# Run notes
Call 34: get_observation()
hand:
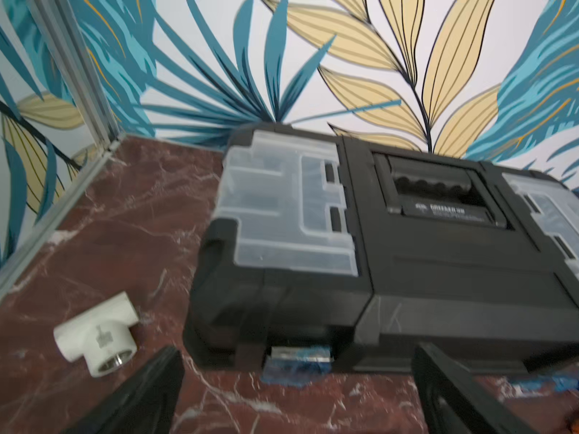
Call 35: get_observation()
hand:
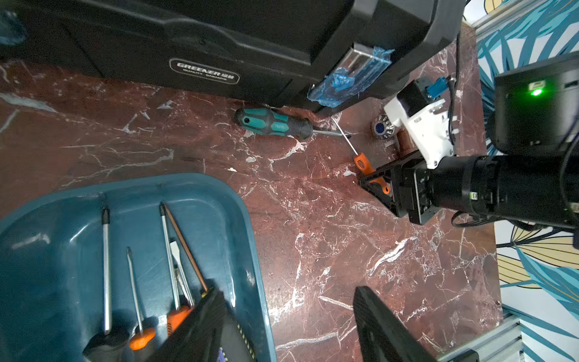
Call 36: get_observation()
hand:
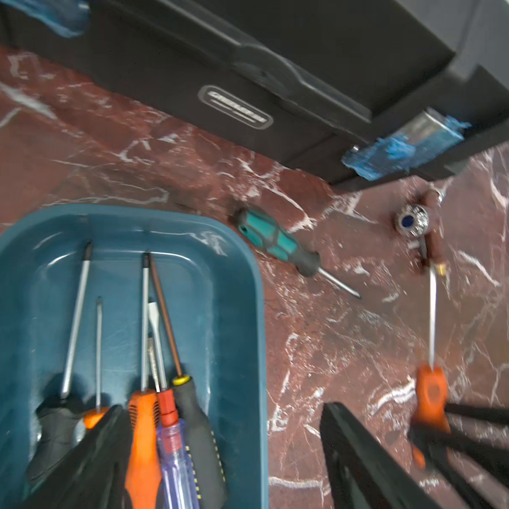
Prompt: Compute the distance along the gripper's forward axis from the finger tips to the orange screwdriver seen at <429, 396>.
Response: about 72 mm

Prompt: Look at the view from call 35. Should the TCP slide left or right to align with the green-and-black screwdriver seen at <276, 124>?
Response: left

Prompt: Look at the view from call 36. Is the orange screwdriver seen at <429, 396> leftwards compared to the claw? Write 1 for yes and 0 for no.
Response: 0

